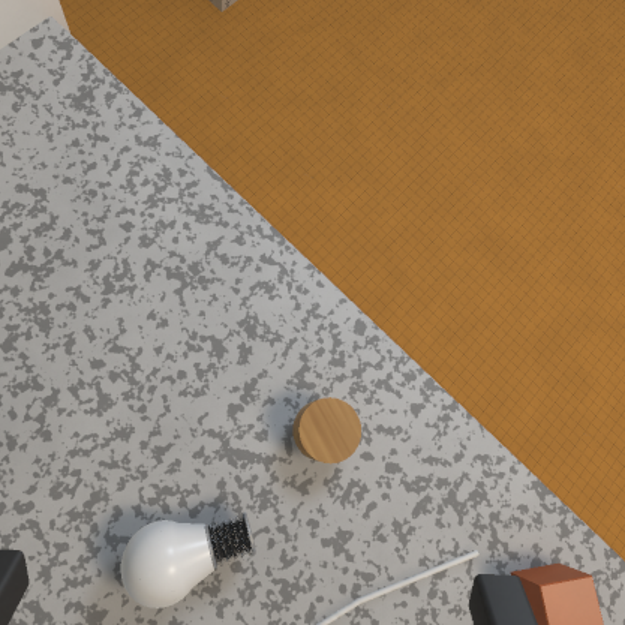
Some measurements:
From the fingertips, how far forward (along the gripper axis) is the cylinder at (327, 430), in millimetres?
~213 mm
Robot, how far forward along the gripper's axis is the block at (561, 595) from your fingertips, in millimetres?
~167 mm
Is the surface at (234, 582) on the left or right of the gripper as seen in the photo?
left
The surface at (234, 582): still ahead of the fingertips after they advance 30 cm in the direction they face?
nope
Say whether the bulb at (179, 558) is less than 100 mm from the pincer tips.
nope
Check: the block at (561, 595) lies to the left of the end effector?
nope
